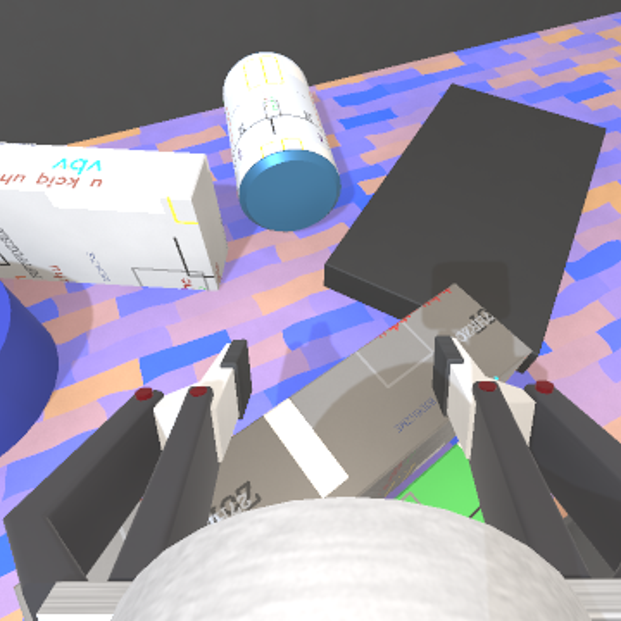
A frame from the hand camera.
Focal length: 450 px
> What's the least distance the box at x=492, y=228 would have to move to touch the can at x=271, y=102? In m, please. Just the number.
0.018
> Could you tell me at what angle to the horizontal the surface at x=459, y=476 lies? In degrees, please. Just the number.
0
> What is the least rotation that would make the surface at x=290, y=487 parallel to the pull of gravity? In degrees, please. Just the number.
90
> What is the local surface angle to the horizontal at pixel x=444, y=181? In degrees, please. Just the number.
0
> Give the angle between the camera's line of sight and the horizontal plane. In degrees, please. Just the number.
56
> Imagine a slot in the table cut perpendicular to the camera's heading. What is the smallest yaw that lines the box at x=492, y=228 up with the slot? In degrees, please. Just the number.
61
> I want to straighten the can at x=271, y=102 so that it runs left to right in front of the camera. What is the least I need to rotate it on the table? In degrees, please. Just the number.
79
